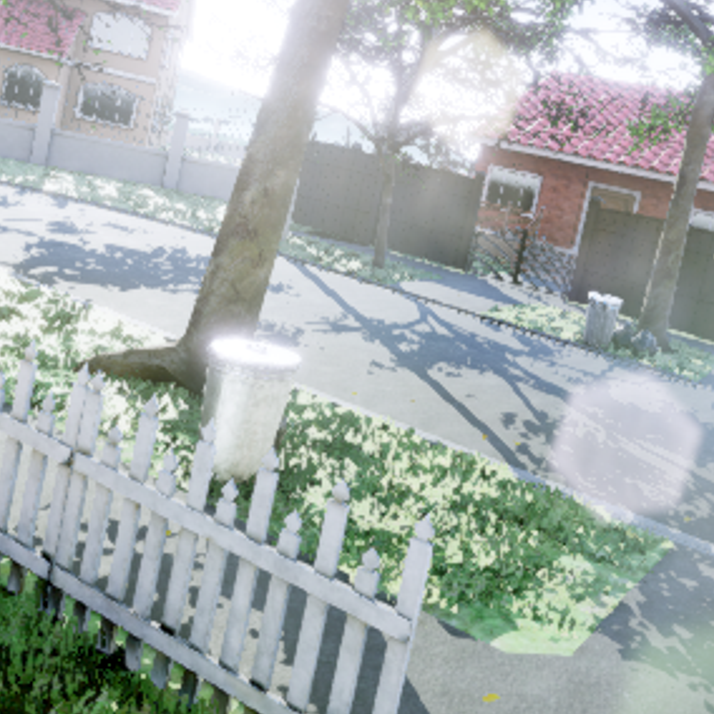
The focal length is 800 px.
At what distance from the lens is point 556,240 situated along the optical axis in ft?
80.9

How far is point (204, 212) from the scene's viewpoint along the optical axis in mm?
22685

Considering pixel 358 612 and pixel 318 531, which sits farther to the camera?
pixel 318 531

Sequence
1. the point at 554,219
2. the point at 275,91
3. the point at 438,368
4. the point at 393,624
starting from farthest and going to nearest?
the point at 554,219 → the point at 438,368 → the point at 275,91 → the point at 393,624

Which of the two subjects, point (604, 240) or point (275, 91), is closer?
point (275, 91)

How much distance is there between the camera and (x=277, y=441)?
6.94 meters

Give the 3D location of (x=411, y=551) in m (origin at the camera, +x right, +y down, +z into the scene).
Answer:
(0.24, 0.73, 3.27)

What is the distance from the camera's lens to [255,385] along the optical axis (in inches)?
240

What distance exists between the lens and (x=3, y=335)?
8908mm

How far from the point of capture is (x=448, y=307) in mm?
16037

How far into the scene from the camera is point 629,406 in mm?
10851

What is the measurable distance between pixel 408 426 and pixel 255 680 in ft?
16.4

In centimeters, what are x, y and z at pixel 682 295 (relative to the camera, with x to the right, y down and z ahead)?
(735, -135, 1713)

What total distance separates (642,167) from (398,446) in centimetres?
1741

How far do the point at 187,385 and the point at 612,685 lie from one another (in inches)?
196

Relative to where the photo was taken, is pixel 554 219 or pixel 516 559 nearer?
pixel 516 559

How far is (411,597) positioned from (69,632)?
1.71 meters

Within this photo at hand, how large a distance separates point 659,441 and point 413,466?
12.4 ft

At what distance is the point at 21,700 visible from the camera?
3.93 m

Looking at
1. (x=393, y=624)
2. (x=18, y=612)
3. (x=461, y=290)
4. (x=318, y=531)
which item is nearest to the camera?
(x=393, y=624)

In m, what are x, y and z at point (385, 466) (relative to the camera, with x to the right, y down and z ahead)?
(0.31, 0.90, 7.19)

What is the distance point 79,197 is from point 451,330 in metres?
12.2

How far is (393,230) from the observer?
21.7m
